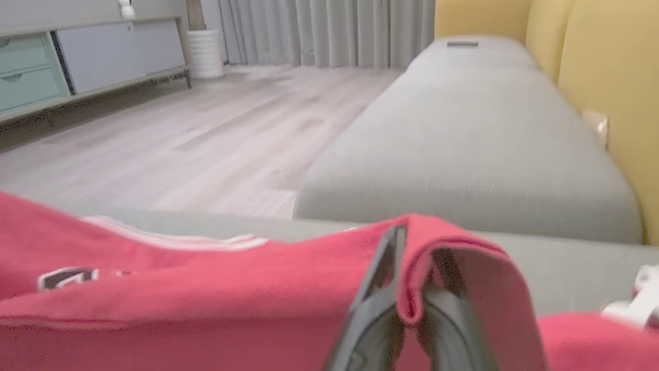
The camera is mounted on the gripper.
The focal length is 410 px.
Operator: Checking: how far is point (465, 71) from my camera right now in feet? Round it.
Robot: 4
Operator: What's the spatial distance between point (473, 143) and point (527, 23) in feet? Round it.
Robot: 7
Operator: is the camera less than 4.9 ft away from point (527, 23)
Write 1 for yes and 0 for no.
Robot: 0
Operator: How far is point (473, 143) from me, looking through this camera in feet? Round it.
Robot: 2
